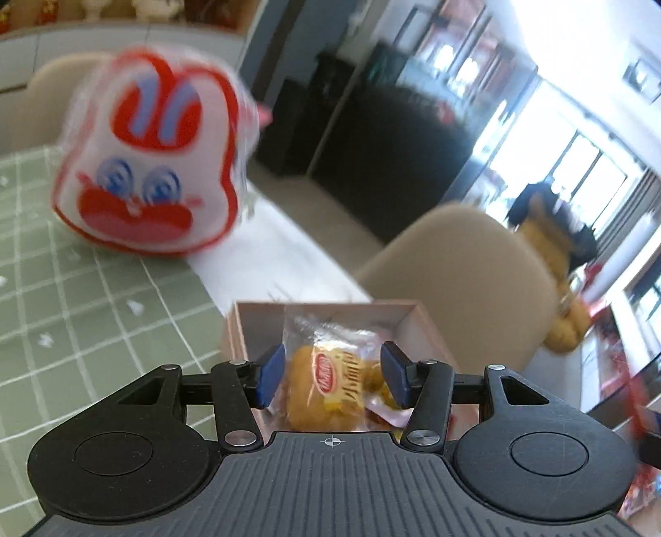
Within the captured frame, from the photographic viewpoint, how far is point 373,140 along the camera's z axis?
1.95m

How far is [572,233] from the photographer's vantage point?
1.61 metres

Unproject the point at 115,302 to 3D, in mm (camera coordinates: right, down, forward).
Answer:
(-200, 31, 236)

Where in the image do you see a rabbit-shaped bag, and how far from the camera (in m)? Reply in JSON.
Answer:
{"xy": [151, 161], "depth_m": 0.227}

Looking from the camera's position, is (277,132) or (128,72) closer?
(128,72)

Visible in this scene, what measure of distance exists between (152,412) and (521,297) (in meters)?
0.64

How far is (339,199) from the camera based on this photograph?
2267 mm

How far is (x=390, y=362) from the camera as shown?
0.12 m

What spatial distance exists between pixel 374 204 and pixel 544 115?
3.22 meters

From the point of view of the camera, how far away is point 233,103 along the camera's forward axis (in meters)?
0.24

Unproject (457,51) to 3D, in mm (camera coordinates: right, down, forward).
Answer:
(1238, -2131, 2298)

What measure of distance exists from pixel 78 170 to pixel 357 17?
2252 mm

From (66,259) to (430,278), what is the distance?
0.63 m

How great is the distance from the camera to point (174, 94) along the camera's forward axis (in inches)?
8.07

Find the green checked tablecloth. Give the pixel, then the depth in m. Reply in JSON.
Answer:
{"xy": [82, 314], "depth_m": 0.210}

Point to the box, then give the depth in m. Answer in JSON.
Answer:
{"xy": [417, 320], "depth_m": 0.319}

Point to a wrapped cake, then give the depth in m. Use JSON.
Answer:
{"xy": [325, 385], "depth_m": 0.187}

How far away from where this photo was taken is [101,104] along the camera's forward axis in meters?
0.18

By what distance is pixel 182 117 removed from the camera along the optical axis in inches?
8.63

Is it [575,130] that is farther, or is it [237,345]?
[575,130]

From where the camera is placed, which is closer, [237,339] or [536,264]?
[237,339]
